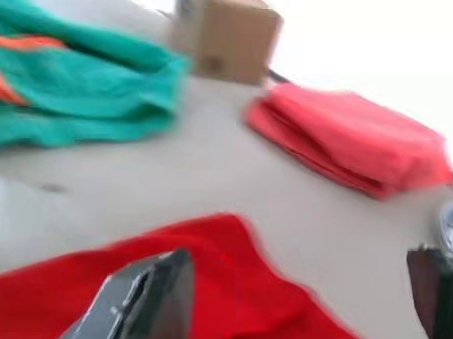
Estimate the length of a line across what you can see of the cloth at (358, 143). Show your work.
Physical size ≈ 23.5 cm
Edges: (258, 100), (450, 183)
Apparent size = √((450 − 258)² + (183 − 100)²) = 209 px
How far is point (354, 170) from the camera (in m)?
0.380
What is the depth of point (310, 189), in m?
0.344
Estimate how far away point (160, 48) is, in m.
0.387
